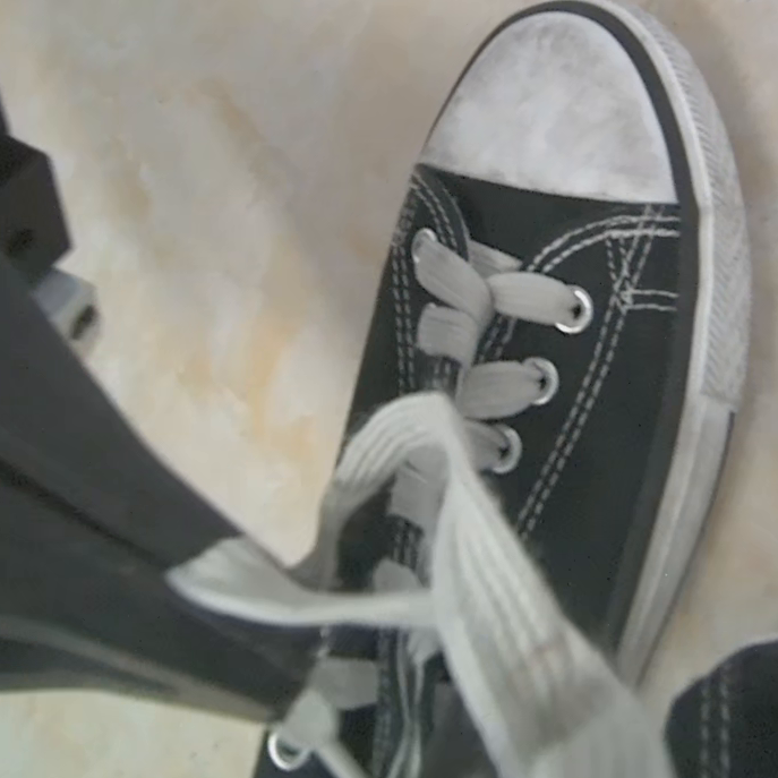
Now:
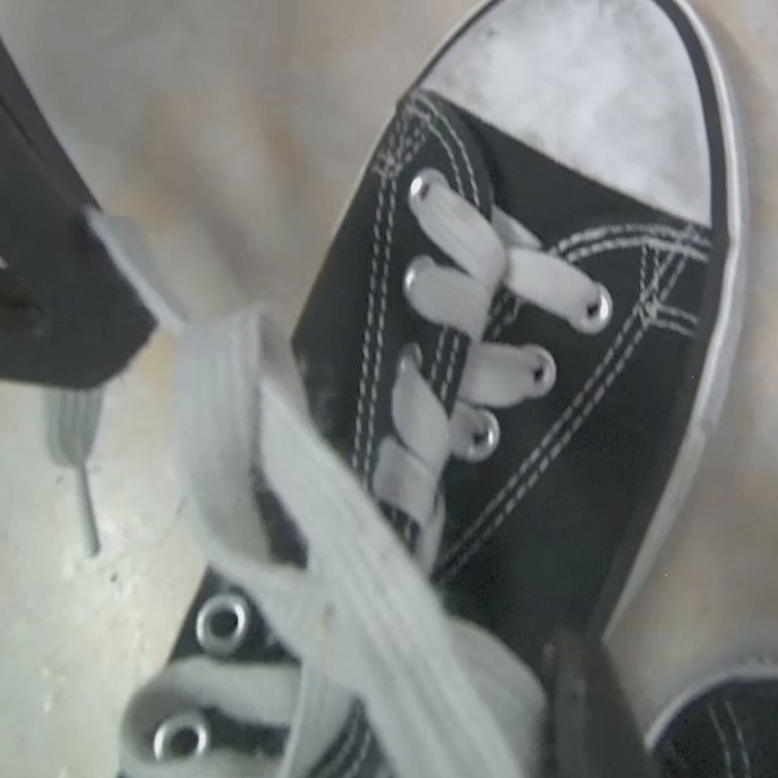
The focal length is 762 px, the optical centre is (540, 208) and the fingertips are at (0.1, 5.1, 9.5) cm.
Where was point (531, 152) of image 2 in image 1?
[498, 187]
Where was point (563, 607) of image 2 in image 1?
[585, 597]
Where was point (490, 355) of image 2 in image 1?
[494, 374]
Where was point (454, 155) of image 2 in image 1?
[435, 211]
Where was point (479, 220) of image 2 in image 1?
[456, 259]
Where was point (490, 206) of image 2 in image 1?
[468, 244]
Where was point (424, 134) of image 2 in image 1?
[415, 201]
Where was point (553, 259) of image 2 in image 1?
[530, 275]
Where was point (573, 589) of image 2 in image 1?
[591, 577]
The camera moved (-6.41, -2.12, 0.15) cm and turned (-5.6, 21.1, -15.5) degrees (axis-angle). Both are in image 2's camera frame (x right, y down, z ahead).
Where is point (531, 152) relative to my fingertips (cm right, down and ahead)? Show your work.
Same point in image 1: (498, 187)
Lens distortion: small
With the camera's turn undone = (498, 187) rotated by (5.6, -21.1, 15.5) degrees = (218, 54)
Shift in x = 218 - 531 = -313 px
Pixels from centre = 218 - 540 = -322 px
Depth = (focal length × move right - pixels from centre × move ahead) / shift = (762 × (-6.41) - (-322) × 0.15) / (-313) = (-4884.42 - (-48.3)) / (-313) = -4836.12 / (-313) = 15.5 cm
Right of the camera = (x - centre x) × depth / focal length = (531 - 540) × 15.5 / 762 = -0.2 cm
Down from the camera = (y - centre y) × depth / focal length = (152 - 208) × 15.5 / 762 = -1.1 cm
From the fingertips = (right, down, depth) - fingertips = (-0.2, -1.1, 15.5) - (0.1, 5.1, 9.5) = (-0.3, -6.2, 6.0) cm
Would closing now pinch that exact spot? no
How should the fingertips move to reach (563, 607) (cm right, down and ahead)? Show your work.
Same point in image 1: (585, 597)
Lens distortion: small
With the camera's turn undone = (585, 597) rotated by (5.6, -21.1, 15.5) degrees = (203, 491)
Shift in x = 203 - 563 = -360 px
Pixels from centre = 203 - 540 = -337 px
Depth = (focal length × move right - pixels from centre × move ahead) / shift = (762 × (-6.41) - (-337) × 0.15) / (-360) = (-4884.42 - (-50.55)) / (-360) = -4833.87 / (-360) = 13.4 cm
Right of the camera ≈ 0.4 cm
Down from the camera ≈ 6.5 cm
From the fingertips = (right, down, depth) - fingertips = (0.4, 6.5, 13.4) - (0.1, 5.1, 9.5) = (0.3, 1.4, 3.9) cm
Would closing now pinch that exact spot? no
